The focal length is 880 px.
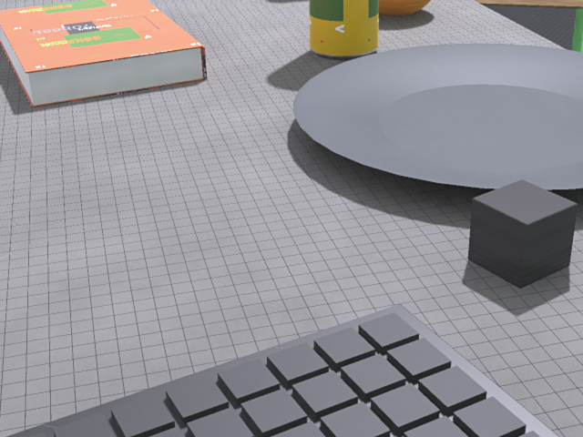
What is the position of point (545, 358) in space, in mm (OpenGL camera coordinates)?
(96, -53, -331)

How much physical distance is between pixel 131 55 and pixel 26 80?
7.3cm

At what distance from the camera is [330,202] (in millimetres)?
452

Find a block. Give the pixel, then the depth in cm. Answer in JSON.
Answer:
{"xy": [521, 232], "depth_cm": 36.3}

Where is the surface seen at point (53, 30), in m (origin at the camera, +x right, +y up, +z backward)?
(-0.182, 0.144, -0.670)

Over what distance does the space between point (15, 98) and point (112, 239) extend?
0.766 ft

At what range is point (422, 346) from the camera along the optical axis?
0.311 meters

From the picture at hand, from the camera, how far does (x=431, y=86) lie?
23.32 inches

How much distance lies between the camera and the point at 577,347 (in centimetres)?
33.6

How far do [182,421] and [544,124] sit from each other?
33.2 centimetres

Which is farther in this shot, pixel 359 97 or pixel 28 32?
pixel 28 32

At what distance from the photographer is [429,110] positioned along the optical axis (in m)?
0.554

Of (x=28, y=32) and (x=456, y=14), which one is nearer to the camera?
(x=28, y=32)

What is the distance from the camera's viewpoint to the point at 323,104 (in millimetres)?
542

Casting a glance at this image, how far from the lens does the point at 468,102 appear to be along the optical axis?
565 millimetres

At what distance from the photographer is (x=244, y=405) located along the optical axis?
285 millimetres

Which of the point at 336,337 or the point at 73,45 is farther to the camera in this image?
the point at 73,45

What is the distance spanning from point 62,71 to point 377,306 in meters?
0.326
